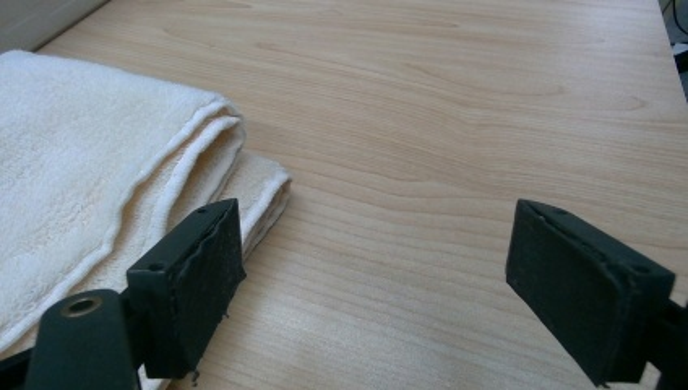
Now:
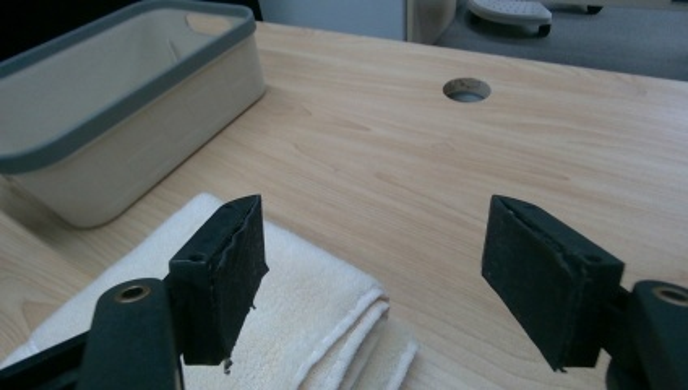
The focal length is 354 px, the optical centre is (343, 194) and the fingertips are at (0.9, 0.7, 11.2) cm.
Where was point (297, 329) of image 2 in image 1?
[125, 157]
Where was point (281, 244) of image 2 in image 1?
[107, 76]
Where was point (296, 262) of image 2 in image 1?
[123, 89]
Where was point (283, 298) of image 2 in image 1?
[109, 130]
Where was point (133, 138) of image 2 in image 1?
out of view
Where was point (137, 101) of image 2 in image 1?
out of view
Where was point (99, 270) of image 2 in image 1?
out of view
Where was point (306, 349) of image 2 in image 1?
[133, 171]
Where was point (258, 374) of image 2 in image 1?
[79, 216]
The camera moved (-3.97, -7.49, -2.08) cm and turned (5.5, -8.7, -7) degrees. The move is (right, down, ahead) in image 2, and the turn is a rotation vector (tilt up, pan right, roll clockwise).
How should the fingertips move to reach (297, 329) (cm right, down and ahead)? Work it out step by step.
Match in image 1: (125, 157)
Lens distortion: small
Without the rotation = (125, 157) rotated by (-5.5, 8.7, 7) degrees = (198, 172)
Disparity in y = 172 − 329 = -157 px
Pixels from centre = 172 − 194 = -22 px
Depth = (focal length × move down − pixels from centre × move ahead) / disparity = (354 × (-7.49) − (-22) × (-2.08)) / (-157) = (-2651.46 − 45.76) / (-157) = -2697.22 / (-157) = 17.2 cm
Right of the camera = (x − centre x) × depth / focal length = (297 − 343) × 17.2 / 354 = -2.2 cm
Down from the camera = (y − centre y) × depth / focal length = (329 − 194) × 17.2 / 354 = 6.6 cm
Offset = (right, down, depth) − fingertips = (-2.2, 6.6, 17.2) − (0.9, 0.7, 11.2) = (-3.1, 5.9, 6.0) cm
If I closed now, would that point be between the fingertips? no
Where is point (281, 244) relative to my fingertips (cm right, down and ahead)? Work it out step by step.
Match in image 1: (107, 76)
Lens distortion: small
Without the rotation = (107, 76) rotated by (-5.5, 8.7, 7) degrees = (195, 99)
Disparity in y = 99 − 244 = -145 px
Pixels from centre = 99 − 194 = -95 px
Depth = (focal length × move down − pixels from centre × move ahead) / disparity = (354 × (-7.49) − (-95) × (-2.08)) / (-145) = (-2651.46 − 197.6) / (-145) = -2849.06 / (-145) = 19.6 cm
Right of the camera = (x − centre x) × depth / focal length = (281 − 343) × 19.6 / 354 = -3.4 cm
Down from the camera = (y − centre y) × depth / focal length = (244 − 194) × 19.6 / 354 = 2.8 cm
Offset = (right, down, depth) − fingertips = (-3.4, 2.8, 19.6) − (0.9, 0.7, 11.2) = (-4.3, 2.1, 8.4) cm
If I closed now, would that point be between the fingertips? no
